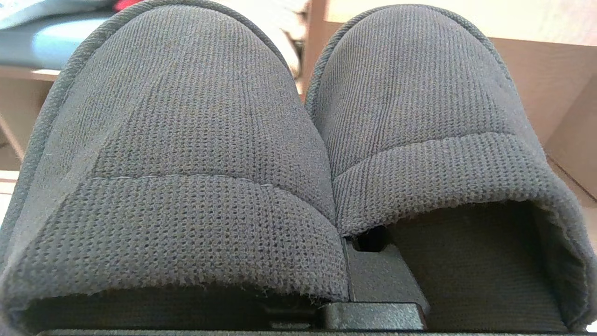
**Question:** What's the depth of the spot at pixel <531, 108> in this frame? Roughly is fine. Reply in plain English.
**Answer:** From where the picture was taken, the spot at pixel <531, 108> is about 4ft away.

